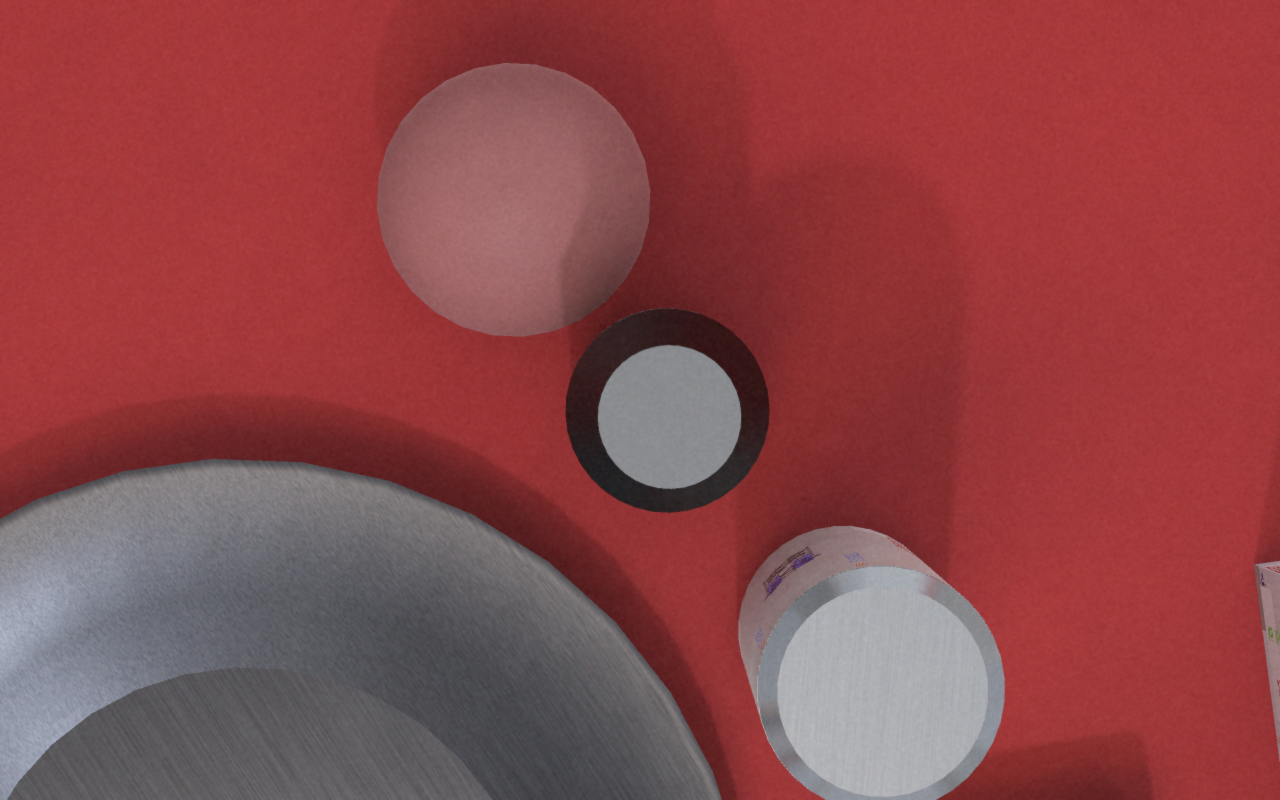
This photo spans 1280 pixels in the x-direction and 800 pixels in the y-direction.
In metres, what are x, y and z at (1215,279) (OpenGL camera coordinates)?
(0.147, 0.031, -0.793)

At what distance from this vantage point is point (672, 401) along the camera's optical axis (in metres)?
0.650

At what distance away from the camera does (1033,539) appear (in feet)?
2.607

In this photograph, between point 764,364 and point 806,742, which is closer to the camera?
point 806,742

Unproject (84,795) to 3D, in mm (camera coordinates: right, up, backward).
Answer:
(-142, -101, -792)

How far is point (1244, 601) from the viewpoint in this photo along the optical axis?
79.5 centimetres

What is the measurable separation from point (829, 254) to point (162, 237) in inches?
6.70

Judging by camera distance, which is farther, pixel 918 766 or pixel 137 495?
pixel 137 495

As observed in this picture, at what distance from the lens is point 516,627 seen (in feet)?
2.552

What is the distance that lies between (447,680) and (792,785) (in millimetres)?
93

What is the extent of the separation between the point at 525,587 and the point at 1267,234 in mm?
209

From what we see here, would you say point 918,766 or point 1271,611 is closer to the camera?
point 918,766

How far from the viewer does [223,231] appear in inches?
31.19

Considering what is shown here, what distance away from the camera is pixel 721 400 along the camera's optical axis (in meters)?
0.650

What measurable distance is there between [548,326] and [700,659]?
103mm

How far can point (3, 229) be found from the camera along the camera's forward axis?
31.18 inches

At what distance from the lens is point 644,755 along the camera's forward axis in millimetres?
777

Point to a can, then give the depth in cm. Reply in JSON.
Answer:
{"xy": [868, 668], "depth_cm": 66.1}
